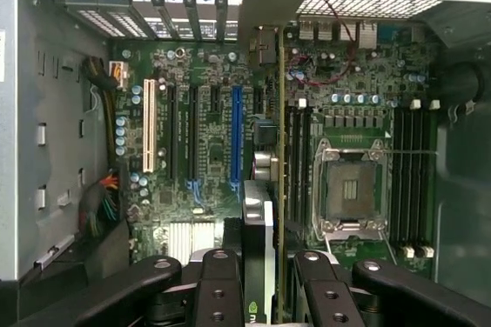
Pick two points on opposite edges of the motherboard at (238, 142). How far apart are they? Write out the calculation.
True size ≈ 31.3 cm
Endpoints: (116, 137), (433, 150)
Size in pixels = √((433 - 116)² + (150 - 137)²) = 317 px
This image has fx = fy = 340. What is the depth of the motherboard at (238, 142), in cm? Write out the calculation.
Distance from the camera = focal length · true size / size in pixels = 340 · 31.3 / 317 = 33.6 cm
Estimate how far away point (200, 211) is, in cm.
33.0
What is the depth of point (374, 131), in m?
0.344
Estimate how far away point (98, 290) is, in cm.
8.5
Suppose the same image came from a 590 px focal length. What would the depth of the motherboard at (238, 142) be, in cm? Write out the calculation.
Distance from the camera = focal length · true size / size in pixels = 590 · 31.3 / 317 = 58.3 cm
